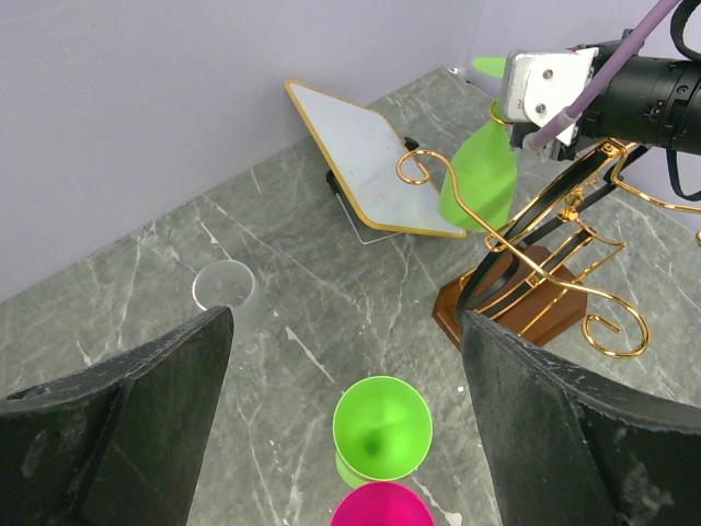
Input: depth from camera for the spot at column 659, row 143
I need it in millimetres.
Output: 293
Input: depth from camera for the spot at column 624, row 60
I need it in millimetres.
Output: 207
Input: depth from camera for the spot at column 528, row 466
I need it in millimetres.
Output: 94
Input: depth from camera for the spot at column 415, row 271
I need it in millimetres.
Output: 624
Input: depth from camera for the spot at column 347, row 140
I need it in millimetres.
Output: 609
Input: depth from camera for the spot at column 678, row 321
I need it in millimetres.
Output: 597
